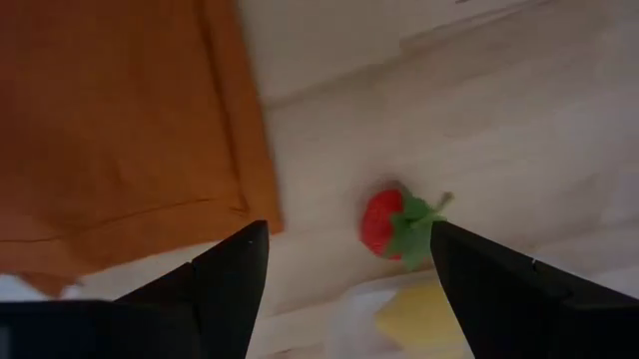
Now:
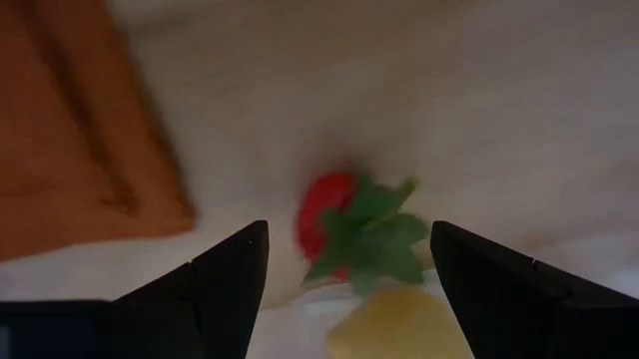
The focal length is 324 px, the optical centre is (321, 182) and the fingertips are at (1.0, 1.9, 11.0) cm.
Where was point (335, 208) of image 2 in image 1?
[390, 212]
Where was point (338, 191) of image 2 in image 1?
[391, 203]
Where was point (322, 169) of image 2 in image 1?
[379, 188]
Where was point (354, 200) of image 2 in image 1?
[403, 206]
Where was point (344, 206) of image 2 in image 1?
[396, 210]
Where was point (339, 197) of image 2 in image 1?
[392, 207]
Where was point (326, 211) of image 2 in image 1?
[383, 214]
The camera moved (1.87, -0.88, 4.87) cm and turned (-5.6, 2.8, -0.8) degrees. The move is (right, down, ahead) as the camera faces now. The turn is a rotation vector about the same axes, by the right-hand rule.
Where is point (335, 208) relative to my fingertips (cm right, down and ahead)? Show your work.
Match in image 1: (390, 212)
Lens distortion: small
With the camera's turn undone = (390, 212) rotated by (5.6, -2.8, 0.8) degrees = (373, 181)
Parallax in x = 373 - 335 = 38 px
Pixels from centre = 373 - 321 = 52 px
Depth = (focal length * move right - pixels from centre * move ahead) / parallax = (324 * 1.87 - 52 * 4.87) / 38 = (605.88 - 253.24) / 38 = 352.64 / 38 = 9.3 cm
Right of the camera = (x - centre x) * depth / focal length = (335 - 321) * 9.3 / 324 = 0.4 cm
Down from the camera = (y - centre y) * depth / focal length = (208 - 182) * 9.3 / 324 = 0.7 cm
From the fingertips = (right, down, depth) - fingertips = (0.4, 0.7, 9.3) - (1.0, 1.9, 11.0) = (-0.6, -1.2, -1.7) cm
Between the fingers? maybe
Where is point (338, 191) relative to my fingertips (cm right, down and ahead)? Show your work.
Match in image 1: (391, 203)
Lens distortion: small
With the camera's turn undone = (391, 203) rotated by (5.6, -2.8, 0.8) degrees = (374, 172)
Parallax in x = 374 - 338 = 36 px
Pixels from centre = 374 - 321 = 53 px
Depth = (focal length * move right - pixels from centre * move ahead) / parallax = (324 * 1.87 - 53 * 4.87) / 36 = (605.88 - 258.11) / 36 = 347.77 / 36 = 9.7 cm
Right of the camera = (x - centre x) * depth / focal length = (338 - 321) * 9.7 / 324 = 0.5 cm
Down from the camera = (y - centre y) * depth / focal length = (191 - 182) * 9.7 / 324 = 0.3 cm
From the fingertips = (right, down, depth) - fingertips = (0.5, 0.3, 9.7) - (1.0, 1.9, 11.0) = (-0.5, -1.6, -1.3) cm
Between the fingers? no
